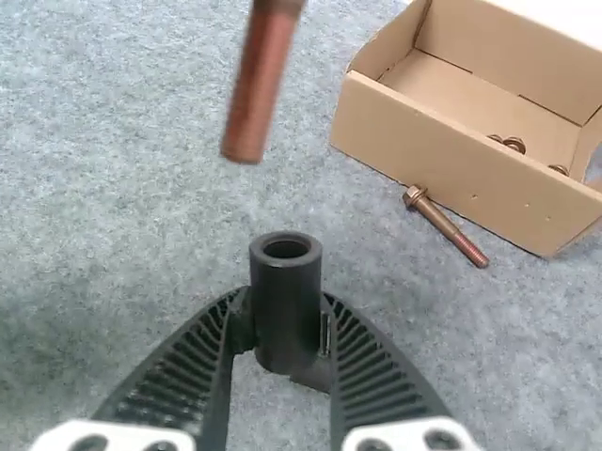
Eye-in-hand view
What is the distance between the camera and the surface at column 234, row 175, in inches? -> About 12.1 inches.
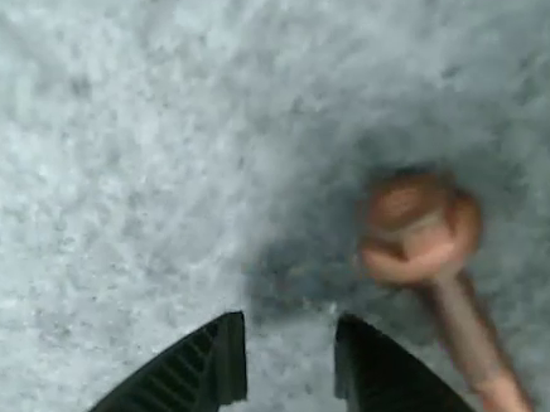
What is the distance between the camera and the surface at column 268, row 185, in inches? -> About 4.1 inches.
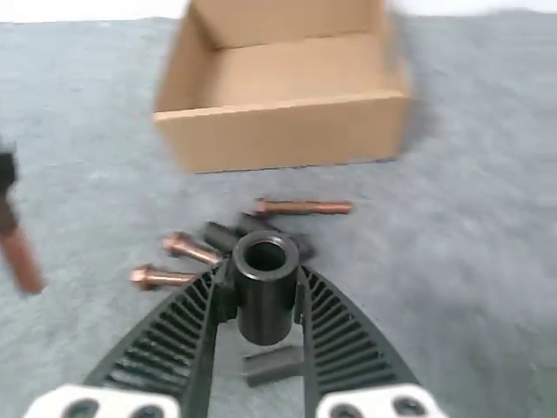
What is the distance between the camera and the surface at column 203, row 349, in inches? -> About 3.7 inches.
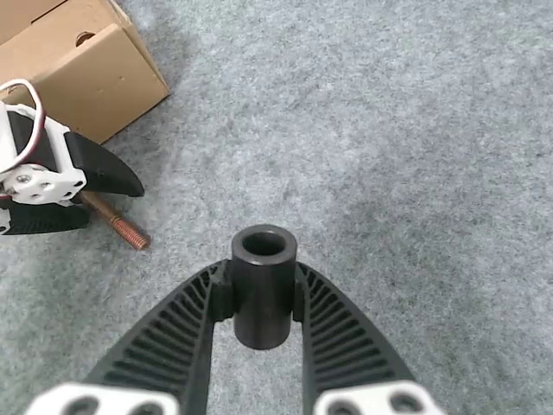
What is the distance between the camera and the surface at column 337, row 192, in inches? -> About 9.5 inches.
